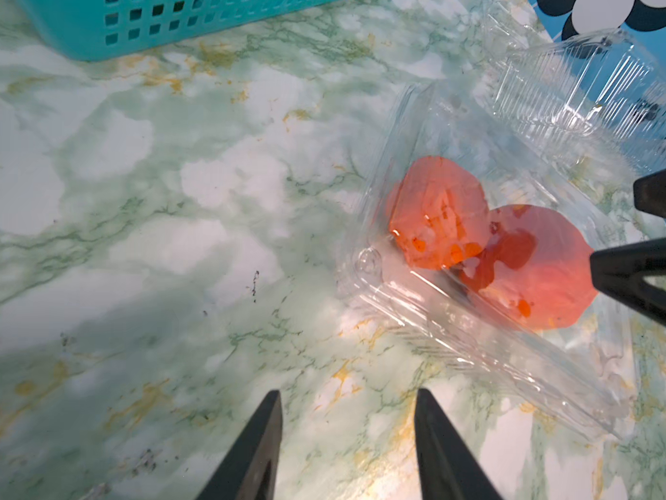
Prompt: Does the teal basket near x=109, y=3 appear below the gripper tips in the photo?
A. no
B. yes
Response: A

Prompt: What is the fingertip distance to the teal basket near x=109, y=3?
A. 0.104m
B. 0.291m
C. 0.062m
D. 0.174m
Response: D

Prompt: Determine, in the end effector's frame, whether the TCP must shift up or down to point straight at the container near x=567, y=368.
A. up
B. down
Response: B

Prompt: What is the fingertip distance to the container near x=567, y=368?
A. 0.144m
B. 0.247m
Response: B

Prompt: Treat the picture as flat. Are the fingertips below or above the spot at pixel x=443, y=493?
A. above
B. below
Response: A

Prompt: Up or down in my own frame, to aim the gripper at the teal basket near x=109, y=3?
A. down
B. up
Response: B

